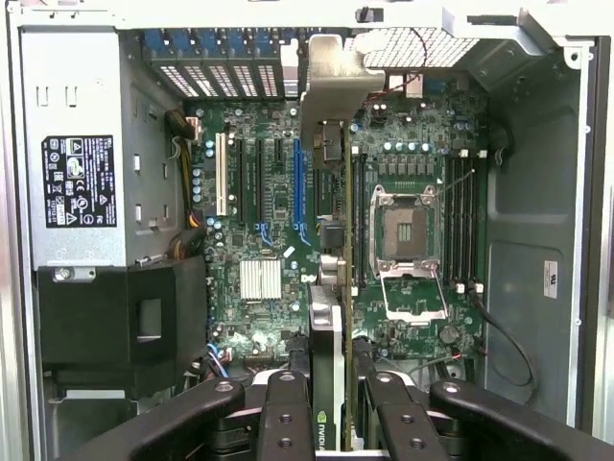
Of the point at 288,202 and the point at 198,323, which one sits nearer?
the point at 198,323

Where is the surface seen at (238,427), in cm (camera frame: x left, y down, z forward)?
(1.7, 4.8, 9.4)

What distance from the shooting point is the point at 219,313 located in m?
0.417

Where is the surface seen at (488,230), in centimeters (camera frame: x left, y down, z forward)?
(-20.1, -0.5, 41.4)

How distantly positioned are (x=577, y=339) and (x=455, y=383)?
0.786 ft

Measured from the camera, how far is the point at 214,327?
417 millimetres

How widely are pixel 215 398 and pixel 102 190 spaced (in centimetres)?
22.3

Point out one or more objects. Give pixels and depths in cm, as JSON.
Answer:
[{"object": "gpu", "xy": [327, 327], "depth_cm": 13.1}]

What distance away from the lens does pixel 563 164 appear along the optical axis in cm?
29.0

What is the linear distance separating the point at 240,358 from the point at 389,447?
36.9 centimetres

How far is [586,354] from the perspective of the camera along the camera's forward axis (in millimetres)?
276

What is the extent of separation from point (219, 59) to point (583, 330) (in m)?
0.345

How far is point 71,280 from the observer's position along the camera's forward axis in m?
0.269

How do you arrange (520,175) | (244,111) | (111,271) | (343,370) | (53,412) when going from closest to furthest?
(343,370) < (111,271) < (53,412) < (520,175) < (244,111)

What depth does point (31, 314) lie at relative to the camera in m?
0.269

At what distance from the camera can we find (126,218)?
0.892 ft

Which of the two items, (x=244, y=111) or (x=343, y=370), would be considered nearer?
(x=343, y=370)

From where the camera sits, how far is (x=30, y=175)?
0.863ft
